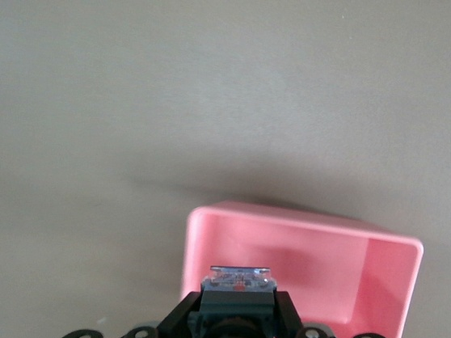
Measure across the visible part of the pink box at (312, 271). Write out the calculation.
Real size ~ 14.5 cm
Endpoints: (186, 239), (410, 296)
Apparent size = sqrt((410 - 186)**2 + (296 - 239)**2) = 231 px
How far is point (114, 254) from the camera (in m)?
0.27
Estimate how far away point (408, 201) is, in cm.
25.8
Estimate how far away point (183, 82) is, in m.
0.24
